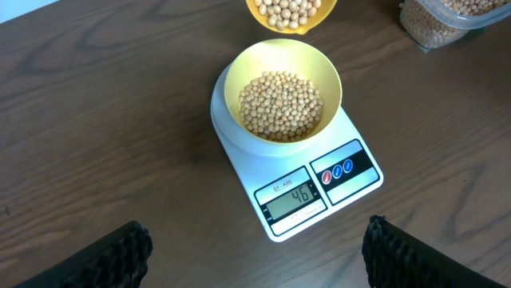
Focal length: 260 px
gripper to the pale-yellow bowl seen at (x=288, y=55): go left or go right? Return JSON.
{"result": "right"}

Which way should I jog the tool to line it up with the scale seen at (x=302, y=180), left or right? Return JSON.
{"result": "right"}

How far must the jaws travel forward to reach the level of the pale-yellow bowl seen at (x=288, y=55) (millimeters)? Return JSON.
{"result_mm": 237}

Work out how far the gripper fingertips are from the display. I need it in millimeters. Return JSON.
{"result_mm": 204}

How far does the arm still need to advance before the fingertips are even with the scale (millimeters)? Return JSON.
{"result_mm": 178}

